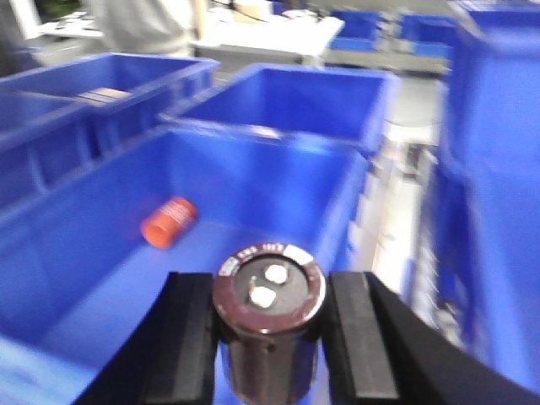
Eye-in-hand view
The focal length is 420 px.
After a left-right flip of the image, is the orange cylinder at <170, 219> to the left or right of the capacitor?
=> Right
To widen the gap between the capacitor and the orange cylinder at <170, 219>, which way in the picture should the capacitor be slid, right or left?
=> Right
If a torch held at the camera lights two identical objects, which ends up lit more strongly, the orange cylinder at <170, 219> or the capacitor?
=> The capacitor
